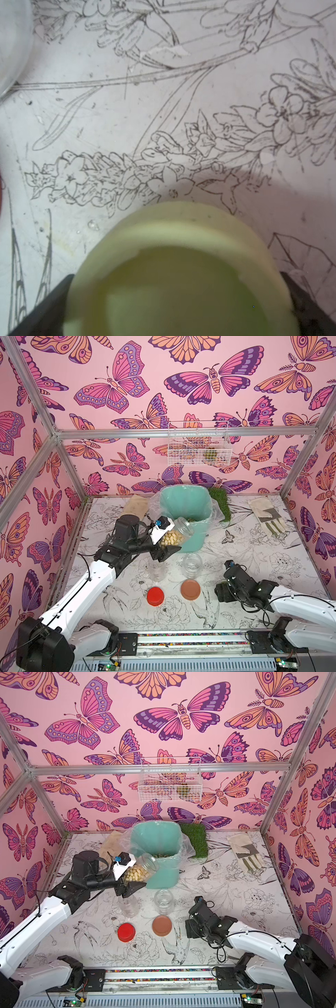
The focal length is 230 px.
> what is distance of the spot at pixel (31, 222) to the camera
Approx. 122 millimetres
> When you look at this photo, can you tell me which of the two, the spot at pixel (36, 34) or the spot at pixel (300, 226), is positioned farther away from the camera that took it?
The spot at pixel (36, 34)
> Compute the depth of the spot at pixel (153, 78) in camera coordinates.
Approx. 107 millimetres
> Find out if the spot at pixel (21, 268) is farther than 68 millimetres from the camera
Yes
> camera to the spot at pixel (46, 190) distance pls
Approx. 120 millimetres
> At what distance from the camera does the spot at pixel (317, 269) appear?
Approx. 95 millimetres
